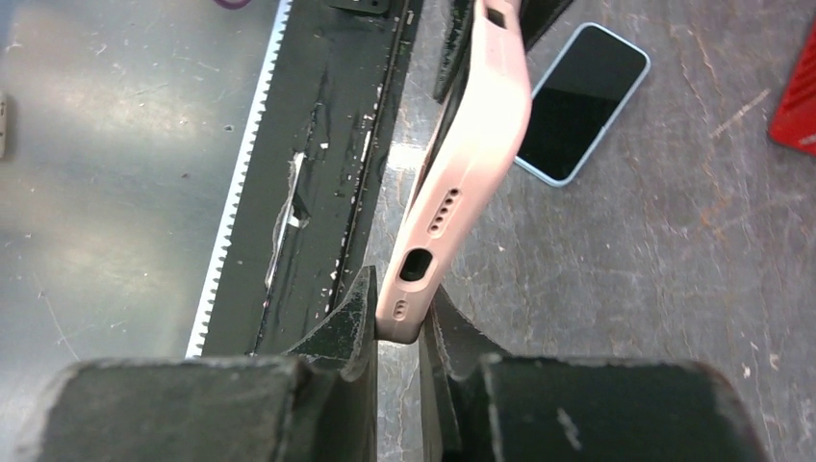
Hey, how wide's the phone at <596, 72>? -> The real-world width of the phone at <596, 72> is close to 7.5 cm.
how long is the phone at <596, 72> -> The estimate for the length of the phone at <596, 72> is 15.4 cm.
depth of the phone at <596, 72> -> The distance from the camera to the phone at <596, 72> comes out to 38.5 cm.
